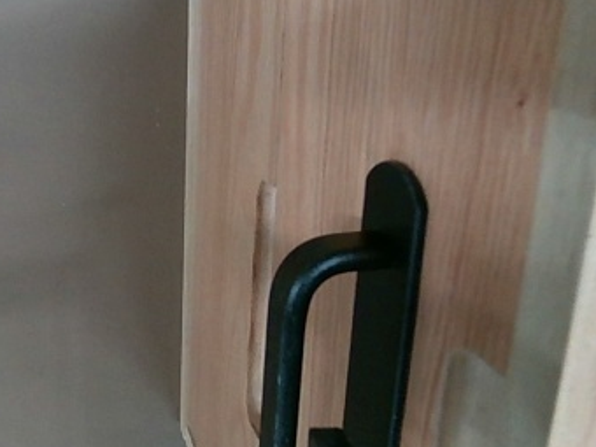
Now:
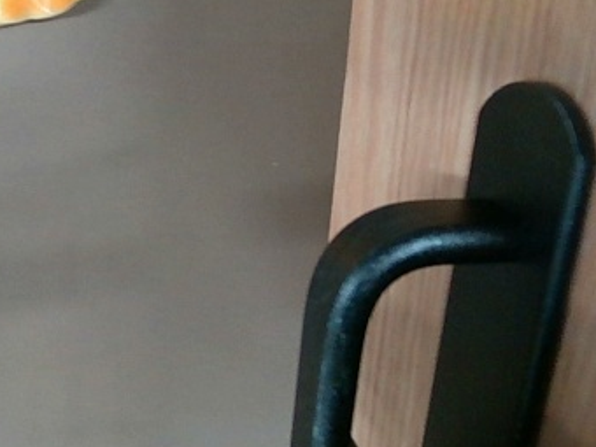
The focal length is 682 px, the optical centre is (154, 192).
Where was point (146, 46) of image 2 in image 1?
out of view
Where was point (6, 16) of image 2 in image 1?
out of view
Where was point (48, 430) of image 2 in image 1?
out of view
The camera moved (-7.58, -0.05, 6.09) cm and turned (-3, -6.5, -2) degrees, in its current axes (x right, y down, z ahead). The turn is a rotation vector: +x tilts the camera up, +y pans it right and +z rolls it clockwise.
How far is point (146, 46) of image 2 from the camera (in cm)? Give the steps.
Same point in image 1: out of view, so can't triangulate
Depth by eye ~ 35.8 cm
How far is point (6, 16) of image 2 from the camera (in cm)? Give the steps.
Same point in image 1: out of view, so can't triangulate
Depth by eye ~ 32.5 cm
